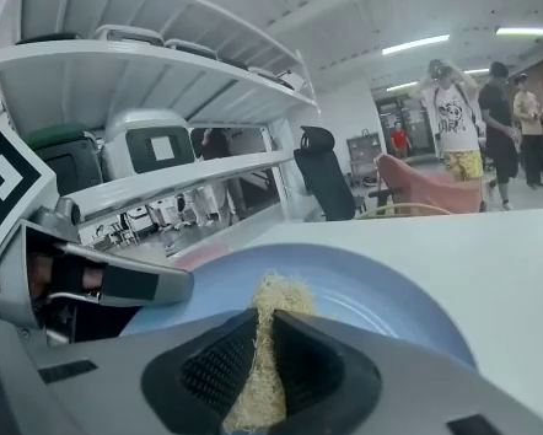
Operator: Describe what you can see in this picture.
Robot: A gripper with black fingers is holding a shaggy tan object above a blue plate on a white table, with white shelves holding bins on the left and several people and chairs in the background.
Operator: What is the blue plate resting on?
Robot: A white table
Operator: Give me the depth of the dark chair near (318, 175).
Robot: The dark chair near (318, 175) sits about 3.2 feet away.
Operator: Can you measure point (257, 124) to the dark chair near (318, 175)?
Robot: About 3.5 feet apart.
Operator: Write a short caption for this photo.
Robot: A gripper holds a tan, fibrous object over a blue plate in a busy room.
